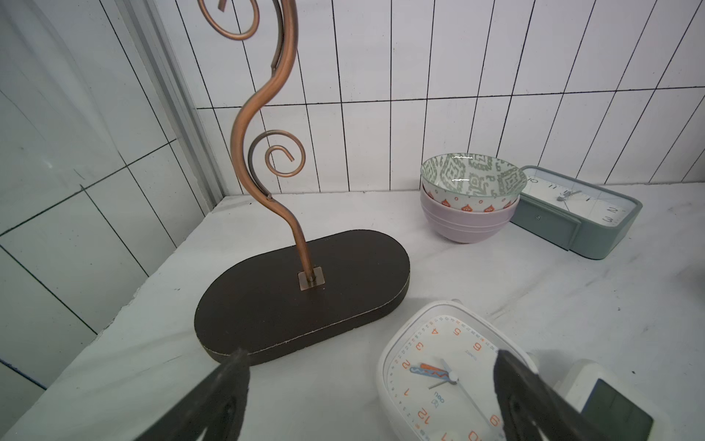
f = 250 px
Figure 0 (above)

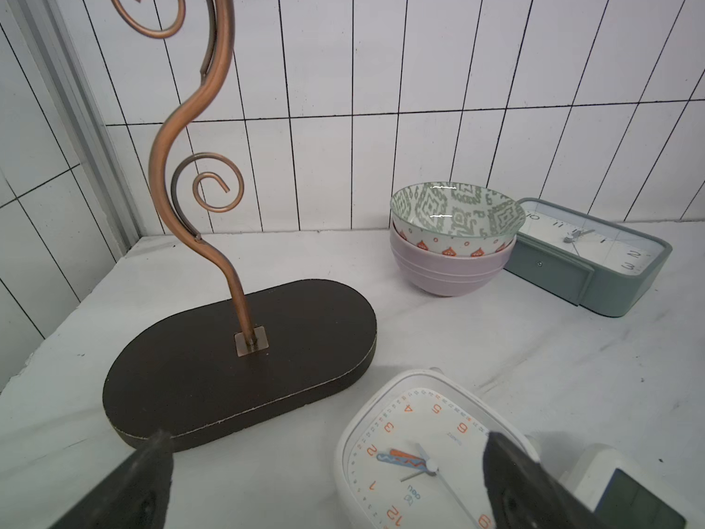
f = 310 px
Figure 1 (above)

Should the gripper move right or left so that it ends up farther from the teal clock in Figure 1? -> left
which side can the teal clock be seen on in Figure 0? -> right
